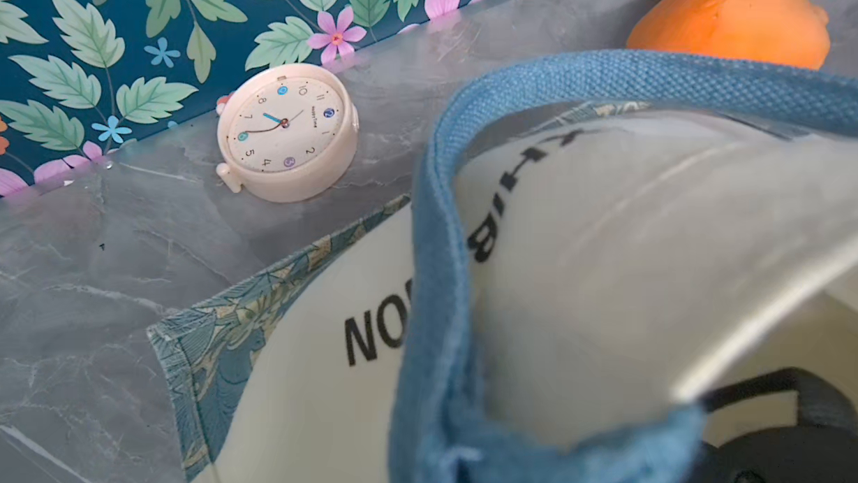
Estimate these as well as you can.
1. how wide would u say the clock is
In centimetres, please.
13.1
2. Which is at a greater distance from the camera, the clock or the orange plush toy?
clock
